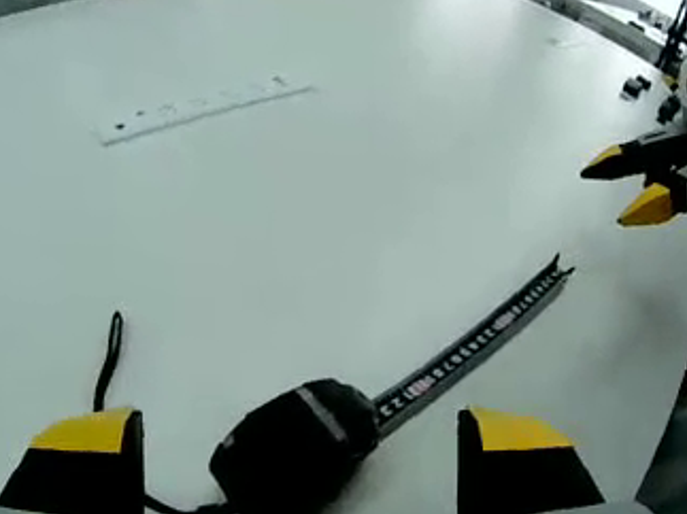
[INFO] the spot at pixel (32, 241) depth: 32cm
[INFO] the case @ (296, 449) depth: 18cm
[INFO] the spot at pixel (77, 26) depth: 63cm
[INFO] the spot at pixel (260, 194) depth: 41cm
